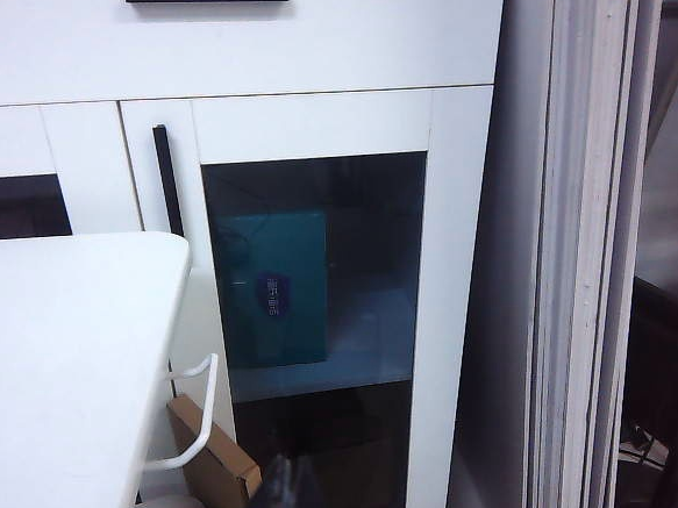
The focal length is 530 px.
**Question:** Between the teal box near (273, 286) and point (322, 28), what's the distance?
A) 640 millimeters
B) 307 millimeters
**Answer:** B

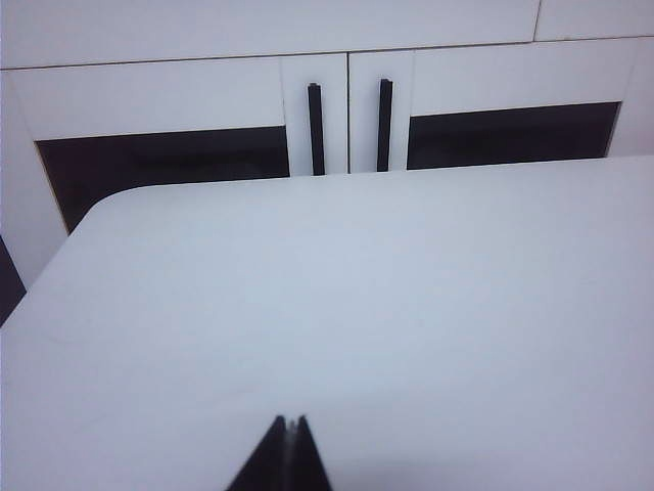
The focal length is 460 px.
**Question:** Between point (610, 338) and the white table near (358, 307), what's the distance?
A) 76 millimeters
B) 153 millimeters
C) 309 millimeters
**Answer:** B

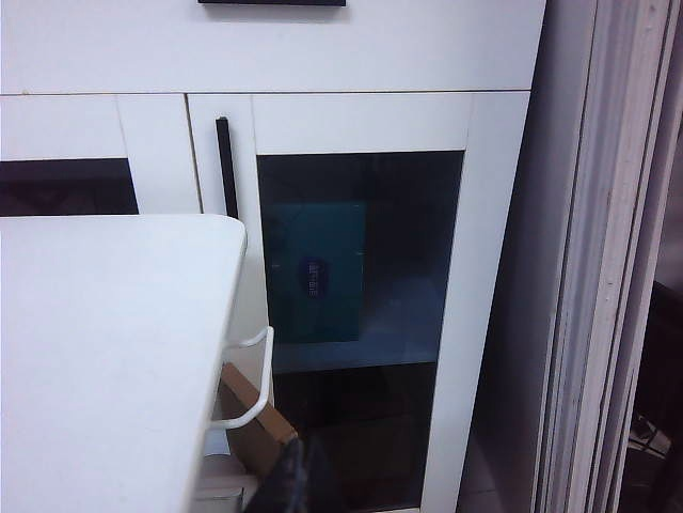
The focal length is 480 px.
**Question:** Between the grey wall near (608, 267) and point (238, 44), what's the distance?
A) 474 millimeters
B) 250 millimeters
**Answer:** A

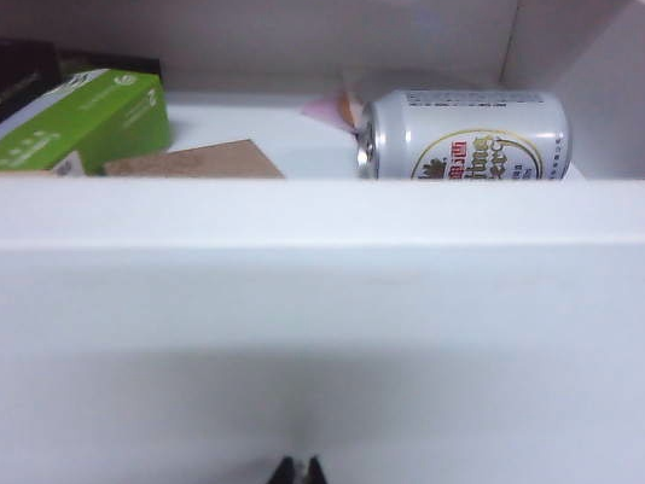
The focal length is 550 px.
**Question:** Between point (280, 41) and point (499, 355), what's the distance?
A) 406 millimeters
B) 873 millimeters
C) 1876 millimeters
**Answer:** A

